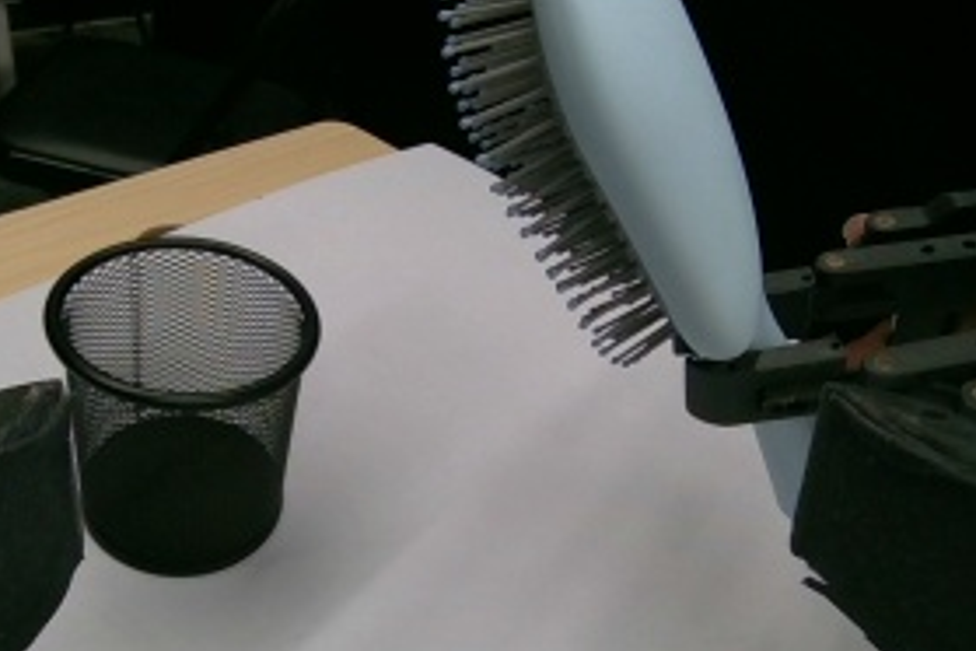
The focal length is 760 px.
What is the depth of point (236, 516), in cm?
28.4
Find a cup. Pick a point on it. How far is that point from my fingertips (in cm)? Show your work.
Where the fingertips would meet: at (454, 423), depth ≈ 11.2 cm
Cup: at (180, 320), depth ≈ 30.2 cm
Forward = object depth − fingertip depth = 30.2 − 11.2 = 19.0 cm
Right of the fingertips ≈ -9.2 cm
Down from the fingertips ≈ -3.8 cm
Straight-line distance = √(forward² + right² + down²) = √(19.0² + (-9.2)² + (-3.8)²) = 21.4 cm
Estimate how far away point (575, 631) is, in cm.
31.3
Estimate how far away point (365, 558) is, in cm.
31.9
